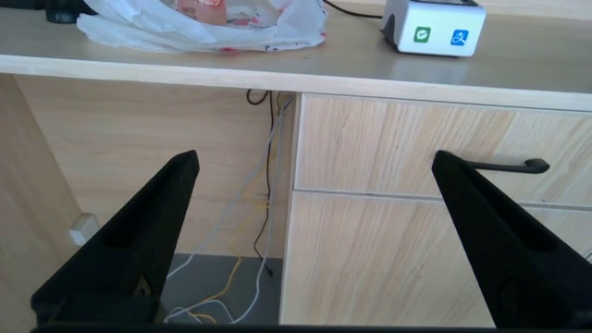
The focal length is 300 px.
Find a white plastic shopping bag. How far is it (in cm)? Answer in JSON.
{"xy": [141, 24], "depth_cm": 29.6}
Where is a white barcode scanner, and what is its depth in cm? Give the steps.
Pixel: (430, 27)
Endpoints: (382, 28), (482, 28)
Span in pixels = 482 - 382 = 100 px
Actual span ≈ 12.4 cm
Distance from the camera = focal length * actual span / span in pixels = 300 * 12.4 / 100 = 37.2 cm
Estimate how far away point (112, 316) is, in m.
0.06
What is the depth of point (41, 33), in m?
0.38
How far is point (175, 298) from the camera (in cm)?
115.5
